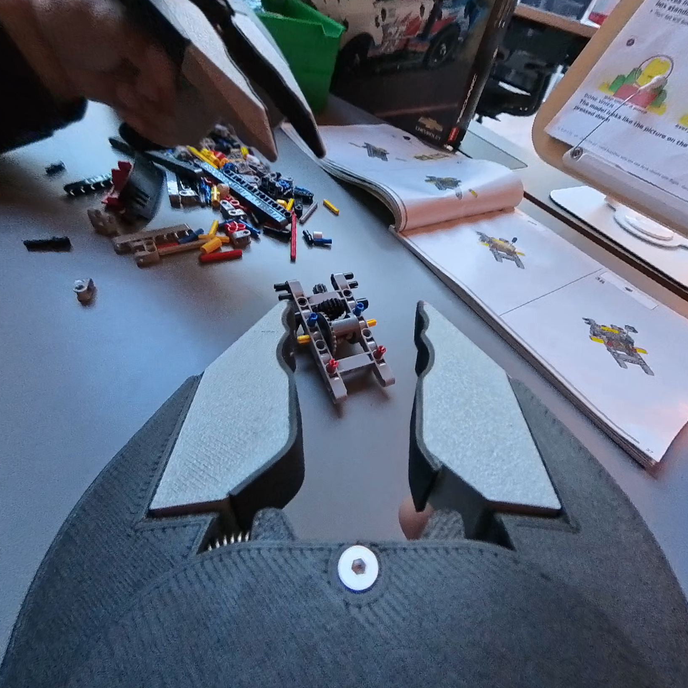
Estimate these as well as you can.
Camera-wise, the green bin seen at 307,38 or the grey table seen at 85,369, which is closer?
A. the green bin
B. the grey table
B
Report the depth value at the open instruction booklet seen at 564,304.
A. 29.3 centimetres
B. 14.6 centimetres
A
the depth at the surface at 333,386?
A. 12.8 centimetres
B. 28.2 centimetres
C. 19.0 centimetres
C
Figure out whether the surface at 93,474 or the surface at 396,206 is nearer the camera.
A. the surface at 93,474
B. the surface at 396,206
A
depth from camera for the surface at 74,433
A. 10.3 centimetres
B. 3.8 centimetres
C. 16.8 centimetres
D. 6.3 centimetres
C
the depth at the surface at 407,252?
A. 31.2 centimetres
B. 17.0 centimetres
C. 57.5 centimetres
A
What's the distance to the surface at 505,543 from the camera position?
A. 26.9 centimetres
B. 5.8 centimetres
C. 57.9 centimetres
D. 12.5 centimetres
B
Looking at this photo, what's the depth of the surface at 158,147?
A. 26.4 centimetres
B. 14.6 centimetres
A
